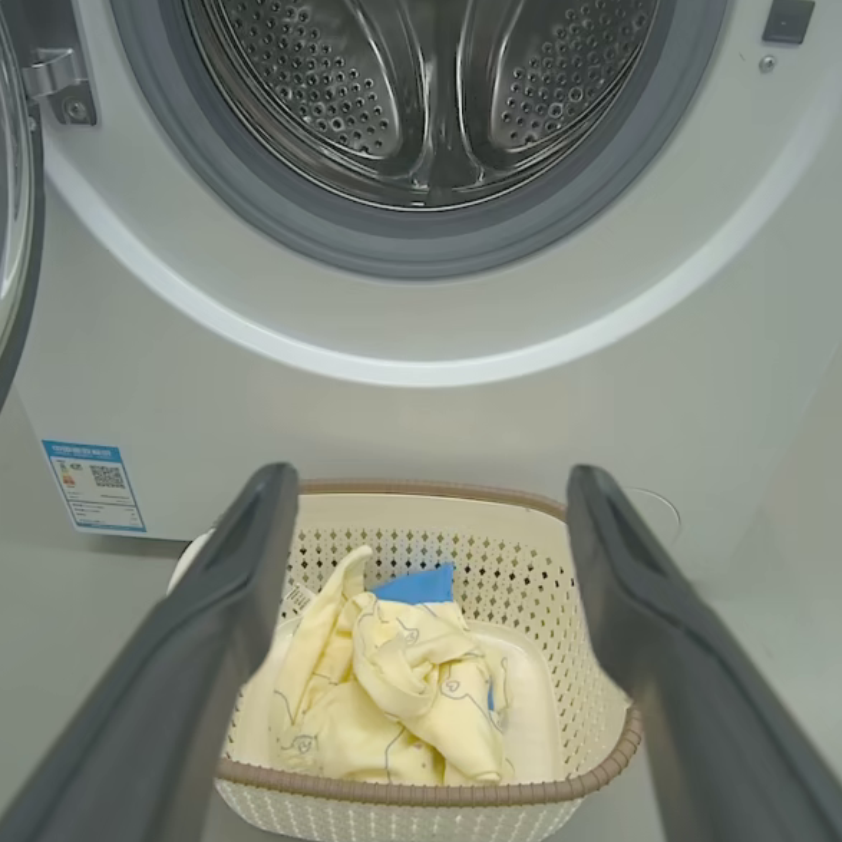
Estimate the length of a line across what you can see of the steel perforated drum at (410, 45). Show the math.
Actual size ≈ 24.3 cm
Edge pixels: (201, 45), (643, 45)
Size in pixels = 643 − 201 = 442 px
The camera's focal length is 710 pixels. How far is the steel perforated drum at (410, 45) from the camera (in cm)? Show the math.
Depth = focal length × actual size / size in pixels = 710 × 24.3 / 442 = 39.0 cm
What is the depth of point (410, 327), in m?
0.491
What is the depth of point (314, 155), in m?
0.438
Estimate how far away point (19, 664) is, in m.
0.554
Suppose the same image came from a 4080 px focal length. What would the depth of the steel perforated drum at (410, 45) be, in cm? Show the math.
Depth = focal length × actual size / size in pixels = 4080 × 24.3 / 442 = 224.3 cm
